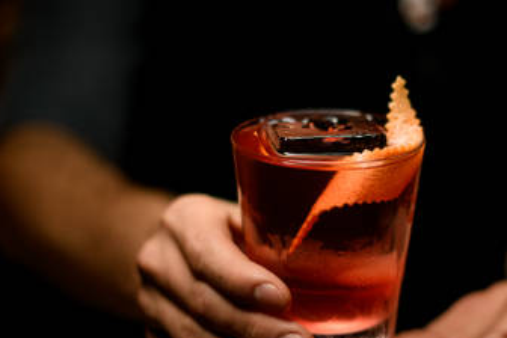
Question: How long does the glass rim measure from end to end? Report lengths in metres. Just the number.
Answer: 0.077

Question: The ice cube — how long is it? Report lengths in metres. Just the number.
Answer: 0.050

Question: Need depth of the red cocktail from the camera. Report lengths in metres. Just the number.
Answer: 0.375

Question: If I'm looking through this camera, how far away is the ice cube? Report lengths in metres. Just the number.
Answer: 0.370

